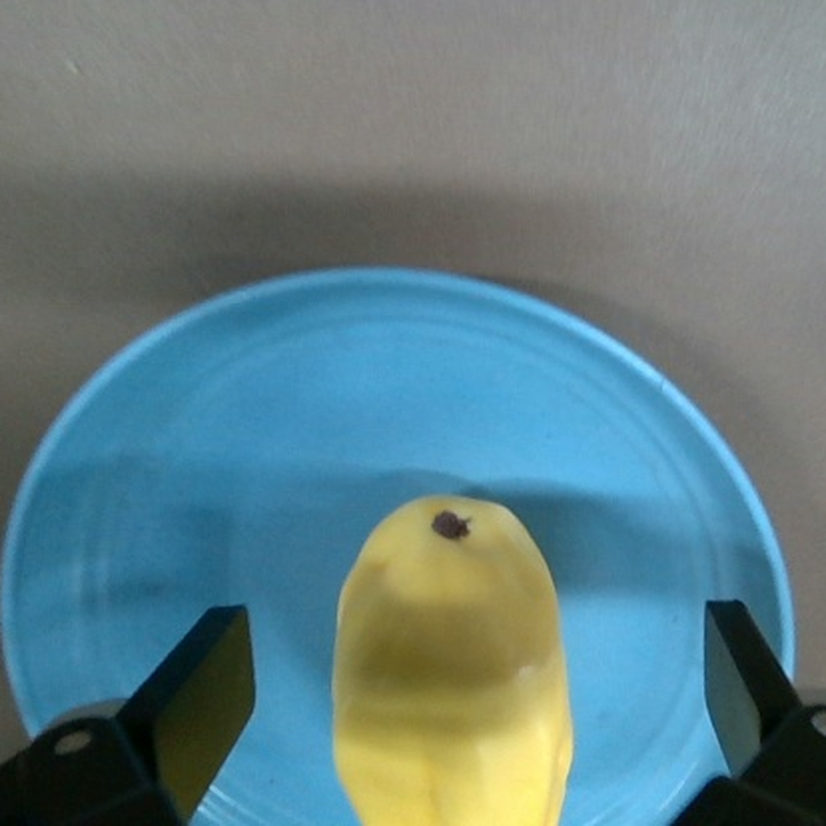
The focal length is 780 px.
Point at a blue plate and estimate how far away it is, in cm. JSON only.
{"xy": [208, 467], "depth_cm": 19.6}
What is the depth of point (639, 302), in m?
0.191
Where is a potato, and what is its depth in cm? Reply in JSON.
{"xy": [457, 667], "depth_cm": 14.4}
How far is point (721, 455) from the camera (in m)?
0.174
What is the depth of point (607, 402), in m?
0.183
